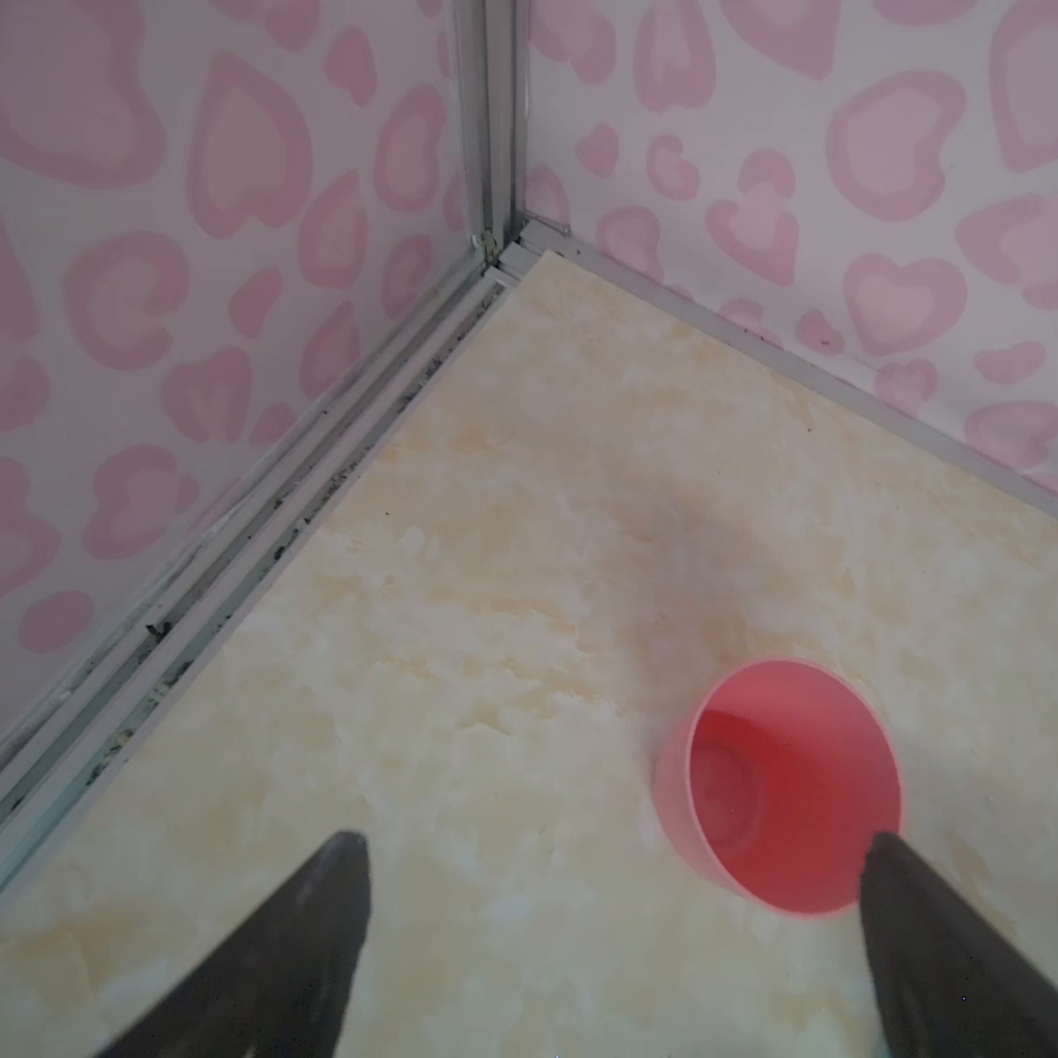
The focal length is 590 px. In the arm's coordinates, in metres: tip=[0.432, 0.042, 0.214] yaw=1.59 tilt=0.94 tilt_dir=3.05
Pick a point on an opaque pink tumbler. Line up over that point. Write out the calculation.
Opaque pink tumbler: at (775, 769)
Where the gripper would land: (536, 858)
Gap right in the picture ≈ 0.114 m
Gap up in the picture ≈ 0.035 m
Picture right, in the arm's axes = (cos(yaw), sin(yaw)) = (cos(1.59), sin(1.59)) = (-0.019, 1.000)
Picture up, in the arm's axes = (-sin(yaw), cos(yaw)) = (-1.000, -0.019)
Move = gap right * picture right + gap up * picture up = 0.114 * (-0.019, 1.000) + 0.035 * (-1.000, -0.019) = (-0.037, 0.113) m
New position = tip + move = (0.432, 0.042) + (-0.037, 0.113) = (0.395, 0.155) m
Distance to move = sqrt((-0.037)^2 + 0.113^2) = 0.119 m
Lined up already (within 0.02 m)? 0.119 >= 0.02, so no
